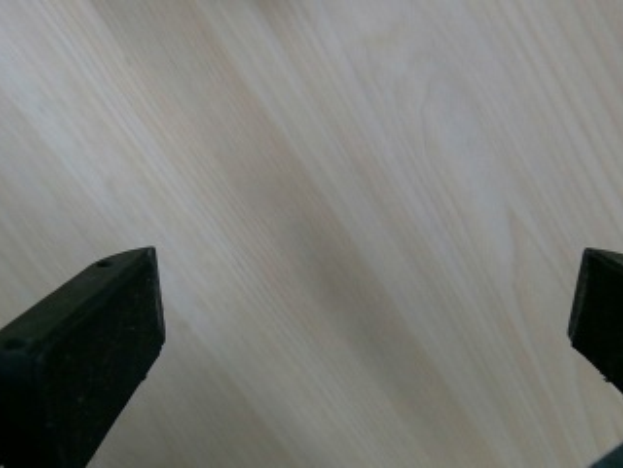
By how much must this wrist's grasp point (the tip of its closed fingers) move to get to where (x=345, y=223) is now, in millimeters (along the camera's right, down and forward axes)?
(2, -11, 77)

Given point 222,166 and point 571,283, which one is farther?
point 571,283

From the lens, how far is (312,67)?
17.8 cm

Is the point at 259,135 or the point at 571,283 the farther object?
the point at 571,283

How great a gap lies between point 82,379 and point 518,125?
193 mm

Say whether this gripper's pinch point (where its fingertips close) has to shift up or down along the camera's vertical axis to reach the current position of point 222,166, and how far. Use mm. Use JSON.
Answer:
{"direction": "up", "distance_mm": 35}

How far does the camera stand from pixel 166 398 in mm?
193

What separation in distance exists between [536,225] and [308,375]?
0.129 m

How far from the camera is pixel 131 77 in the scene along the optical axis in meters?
0.173

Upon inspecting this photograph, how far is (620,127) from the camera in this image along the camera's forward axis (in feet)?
0.634

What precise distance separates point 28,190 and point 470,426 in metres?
0.228

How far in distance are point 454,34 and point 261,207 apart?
11.3 centimetres

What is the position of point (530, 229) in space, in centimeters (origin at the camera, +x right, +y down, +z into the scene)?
(10.4, -0.2, 19.6)

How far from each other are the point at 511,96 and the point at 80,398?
0.195m

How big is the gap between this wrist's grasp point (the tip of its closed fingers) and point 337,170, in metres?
0.081

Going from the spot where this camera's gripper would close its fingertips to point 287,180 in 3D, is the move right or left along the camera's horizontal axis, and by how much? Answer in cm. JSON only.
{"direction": "left", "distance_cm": 2.4}

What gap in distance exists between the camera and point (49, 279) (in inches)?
7.14

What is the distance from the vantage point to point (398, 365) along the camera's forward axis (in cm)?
20.0

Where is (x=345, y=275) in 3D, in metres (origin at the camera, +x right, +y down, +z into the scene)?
(0.016, 0.019, 0.192)

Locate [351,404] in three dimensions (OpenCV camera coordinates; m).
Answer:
(0.019, 0.081, 0.201)

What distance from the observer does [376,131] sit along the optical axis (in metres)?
0.184

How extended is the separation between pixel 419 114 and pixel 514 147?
48 mm

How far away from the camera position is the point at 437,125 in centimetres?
18.6

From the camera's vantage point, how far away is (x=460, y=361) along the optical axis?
0.666ft
